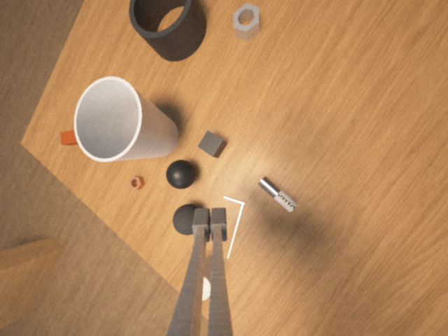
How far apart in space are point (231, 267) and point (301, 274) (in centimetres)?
8.8

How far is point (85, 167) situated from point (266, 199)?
0.31 m

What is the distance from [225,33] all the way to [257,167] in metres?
0.19

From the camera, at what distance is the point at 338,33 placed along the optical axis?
20.6 cm

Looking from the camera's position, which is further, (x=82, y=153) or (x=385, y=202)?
(x=82, y=153)

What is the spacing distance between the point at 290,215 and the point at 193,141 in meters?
0.16

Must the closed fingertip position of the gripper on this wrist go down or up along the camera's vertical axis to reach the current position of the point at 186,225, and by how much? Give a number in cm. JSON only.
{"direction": "down", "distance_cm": 3.7}

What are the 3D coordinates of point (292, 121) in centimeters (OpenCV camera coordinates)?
(8.6, -5.8, 21.7)

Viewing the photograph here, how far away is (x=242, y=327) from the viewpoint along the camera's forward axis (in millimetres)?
227

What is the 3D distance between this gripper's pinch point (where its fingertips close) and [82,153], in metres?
0.31

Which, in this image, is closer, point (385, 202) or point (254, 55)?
point (385, 202)

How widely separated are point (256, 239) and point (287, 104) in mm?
178

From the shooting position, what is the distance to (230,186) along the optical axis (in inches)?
9.26

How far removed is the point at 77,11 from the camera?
1.45 metres

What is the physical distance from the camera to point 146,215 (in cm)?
26.9

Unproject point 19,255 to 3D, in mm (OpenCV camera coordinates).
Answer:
(-1438, 612, 1214)

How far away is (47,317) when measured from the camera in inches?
57.14

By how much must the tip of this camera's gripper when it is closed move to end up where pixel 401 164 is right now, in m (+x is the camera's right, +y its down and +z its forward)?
(0.200, -0.036, 0.069)

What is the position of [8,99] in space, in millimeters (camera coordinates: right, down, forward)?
(-2056, -652, 1651)

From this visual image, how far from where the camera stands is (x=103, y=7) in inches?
11.86

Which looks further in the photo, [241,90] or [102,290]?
[102,290]

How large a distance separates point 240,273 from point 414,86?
0.964 feet

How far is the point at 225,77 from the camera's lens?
24.0cm

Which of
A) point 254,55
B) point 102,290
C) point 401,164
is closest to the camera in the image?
point 401,164

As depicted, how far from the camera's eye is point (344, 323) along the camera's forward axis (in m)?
0.20

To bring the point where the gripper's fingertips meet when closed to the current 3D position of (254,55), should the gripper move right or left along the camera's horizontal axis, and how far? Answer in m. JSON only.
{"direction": "right", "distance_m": 0.049}

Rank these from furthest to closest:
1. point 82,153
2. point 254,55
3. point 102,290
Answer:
1. point 102,290
2. point 82,153
3. point 254,55
